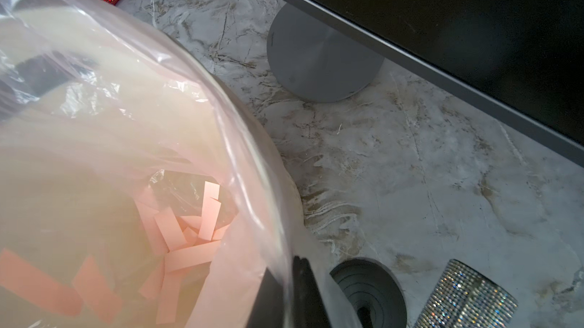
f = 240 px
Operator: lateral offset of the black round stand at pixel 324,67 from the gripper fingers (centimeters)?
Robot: Right 5.4 centimeters.
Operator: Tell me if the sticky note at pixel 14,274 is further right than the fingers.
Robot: No.
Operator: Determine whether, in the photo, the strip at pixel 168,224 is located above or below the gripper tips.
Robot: Above.
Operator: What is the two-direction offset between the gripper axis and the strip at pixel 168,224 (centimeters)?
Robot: Left 14.7 centimeters, then down 13.3 centimeters.
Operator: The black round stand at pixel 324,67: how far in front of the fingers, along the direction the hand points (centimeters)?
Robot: 33.8 centimeters.
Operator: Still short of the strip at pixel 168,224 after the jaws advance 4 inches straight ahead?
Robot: Yes.
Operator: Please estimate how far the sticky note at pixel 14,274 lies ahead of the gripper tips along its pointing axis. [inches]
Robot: 2.1 inches.
